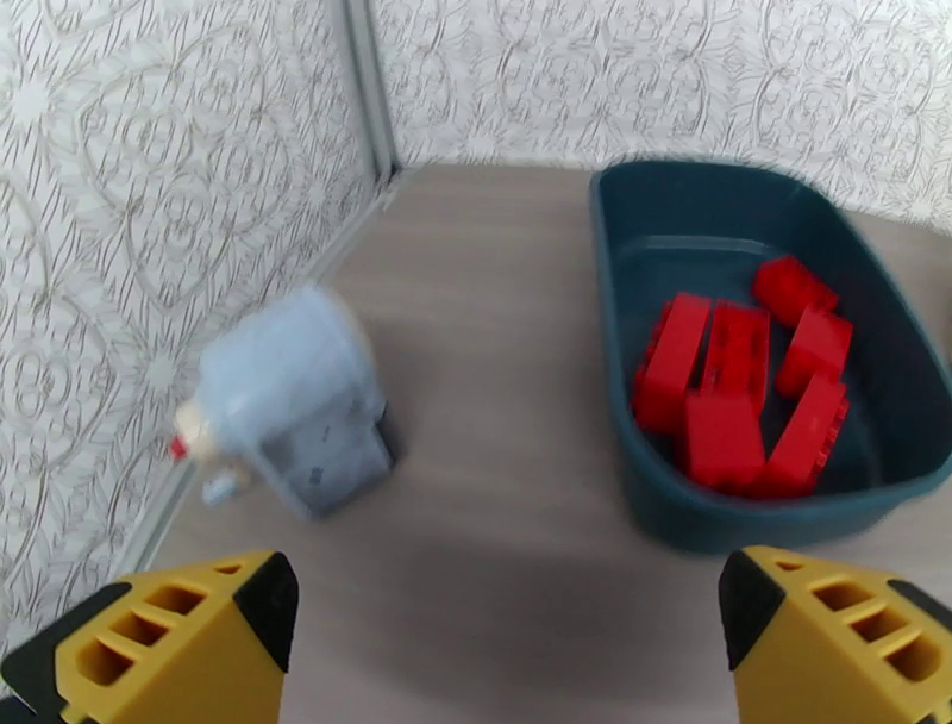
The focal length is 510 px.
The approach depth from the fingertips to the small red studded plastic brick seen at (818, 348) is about 13.0 cm.
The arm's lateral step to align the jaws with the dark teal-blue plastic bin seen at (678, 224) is 12.7 cm right.
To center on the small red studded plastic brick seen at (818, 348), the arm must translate right.
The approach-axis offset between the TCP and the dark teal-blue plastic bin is 26.2 cm.
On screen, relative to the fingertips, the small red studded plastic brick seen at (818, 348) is higher.
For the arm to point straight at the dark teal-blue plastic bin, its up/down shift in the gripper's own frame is 1.5 cm up.
